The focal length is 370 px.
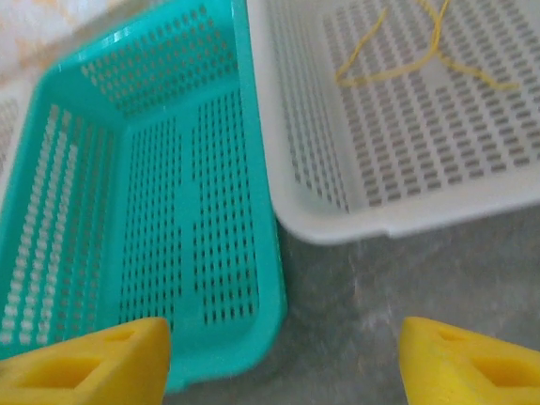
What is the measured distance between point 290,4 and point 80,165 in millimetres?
285

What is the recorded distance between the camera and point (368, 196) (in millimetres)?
305

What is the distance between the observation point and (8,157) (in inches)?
14.78

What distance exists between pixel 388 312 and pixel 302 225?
0.115 metres

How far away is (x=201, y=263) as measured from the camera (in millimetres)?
352

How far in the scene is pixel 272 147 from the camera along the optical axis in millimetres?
239

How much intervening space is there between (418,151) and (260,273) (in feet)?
0.584

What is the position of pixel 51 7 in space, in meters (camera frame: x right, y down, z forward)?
(-0.245, -0.219, 0.413)

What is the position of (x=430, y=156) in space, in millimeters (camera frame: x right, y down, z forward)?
(131, -38, 294)

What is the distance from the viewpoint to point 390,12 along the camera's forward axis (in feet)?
1.216

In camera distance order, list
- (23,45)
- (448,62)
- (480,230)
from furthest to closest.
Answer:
(23,45) > (448,62) > (480,230)

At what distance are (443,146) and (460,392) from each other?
266mm

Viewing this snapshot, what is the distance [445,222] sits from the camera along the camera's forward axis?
179 millimetres

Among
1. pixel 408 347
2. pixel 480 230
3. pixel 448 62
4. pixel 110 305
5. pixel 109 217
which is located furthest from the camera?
pixel 109 217

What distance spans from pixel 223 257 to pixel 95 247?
15.1 centimetres

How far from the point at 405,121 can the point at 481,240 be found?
0.389 feet

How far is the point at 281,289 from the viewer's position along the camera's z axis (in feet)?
0.660

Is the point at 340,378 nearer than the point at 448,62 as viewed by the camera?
Yes

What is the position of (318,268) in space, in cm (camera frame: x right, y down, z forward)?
(4.1, 5.5, 30.5)

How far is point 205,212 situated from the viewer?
0.373 metres

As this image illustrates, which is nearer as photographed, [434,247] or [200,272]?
[434,247]

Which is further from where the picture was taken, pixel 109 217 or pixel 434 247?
pixel 109 217

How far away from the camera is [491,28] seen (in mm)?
315
